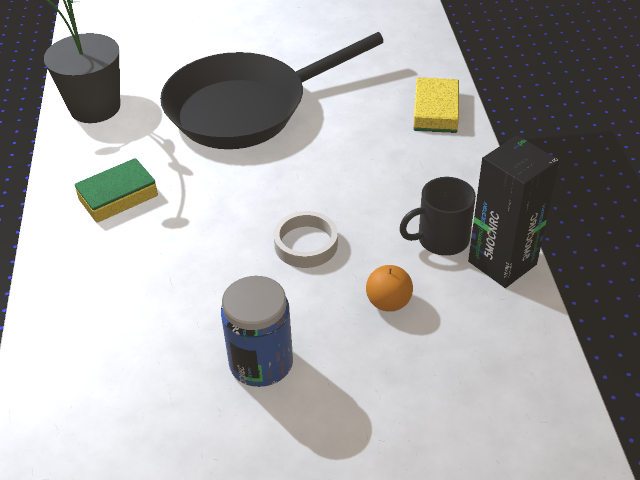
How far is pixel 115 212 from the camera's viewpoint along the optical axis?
136.5 centimetres

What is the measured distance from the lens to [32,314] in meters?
1.23

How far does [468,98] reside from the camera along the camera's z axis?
1557 mm

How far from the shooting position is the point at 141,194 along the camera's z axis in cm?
137.5

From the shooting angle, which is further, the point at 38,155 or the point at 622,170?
the point at 622,170

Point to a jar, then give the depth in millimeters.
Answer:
[257, 330], 1061 millimeters

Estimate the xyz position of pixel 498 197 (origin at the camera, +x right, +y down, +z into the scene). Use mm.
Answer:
(231, -55, 1160)

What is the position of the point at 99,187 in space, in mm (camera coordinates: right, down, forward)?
(-336, -80, 1367)

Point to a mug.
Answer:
(440, 224)

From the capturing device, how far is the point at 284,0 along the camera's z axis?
1.80 metres

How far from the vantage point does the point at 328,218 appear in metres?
1.32

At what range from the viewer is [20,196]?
2.35 metres

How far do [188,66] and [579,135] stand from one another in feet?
4.28

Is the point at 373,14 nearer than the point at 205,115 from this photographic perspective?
No

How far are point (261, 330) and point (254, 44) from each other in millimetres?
791

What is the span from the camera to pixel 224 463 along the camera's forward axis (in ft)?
3.49

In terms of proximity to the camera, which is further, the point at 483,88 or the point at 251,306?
the point at 483,88

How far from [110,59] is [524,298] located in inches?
30.15

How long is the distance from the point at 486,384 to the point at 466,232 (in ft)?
0.79
